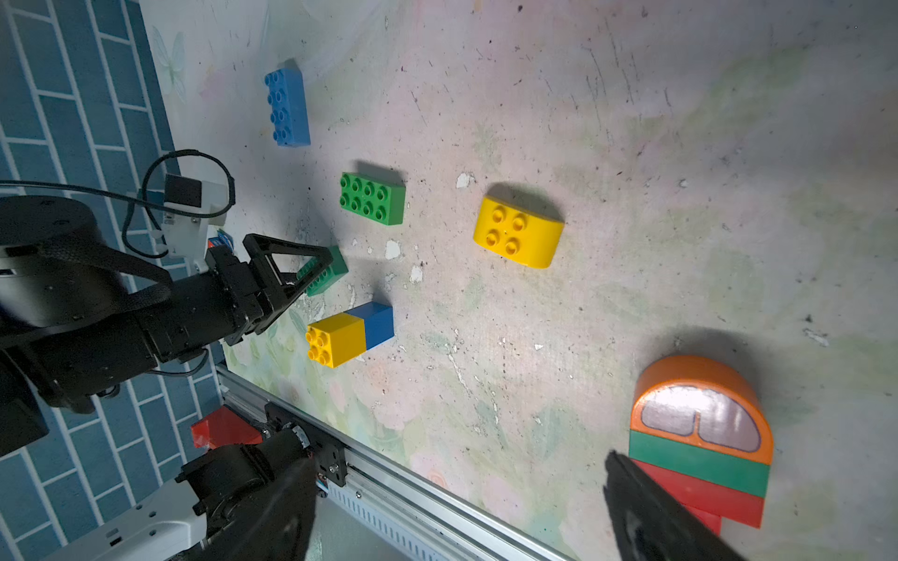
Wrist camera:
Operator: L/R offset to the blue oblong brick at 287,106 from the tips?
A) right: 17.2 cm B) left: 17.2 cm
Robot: B) left: 17.2 cm
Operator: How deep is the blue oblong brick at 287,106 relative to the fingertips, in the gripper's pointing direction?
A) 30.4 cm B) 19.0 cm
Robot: A) 30.4 cm
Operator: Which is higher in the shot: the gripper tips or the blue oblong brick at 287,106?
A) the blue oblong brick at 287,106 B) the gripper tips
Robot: A) the blue oblong brick at 287,106
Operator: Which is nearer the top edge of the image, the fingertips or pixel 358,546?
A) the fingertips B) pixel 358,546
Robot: A) the fingertips
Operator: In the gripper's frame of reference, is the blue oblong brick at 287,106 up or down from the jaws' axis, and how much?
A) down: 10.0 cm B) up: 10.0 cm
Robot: B) up: 10.0 cm
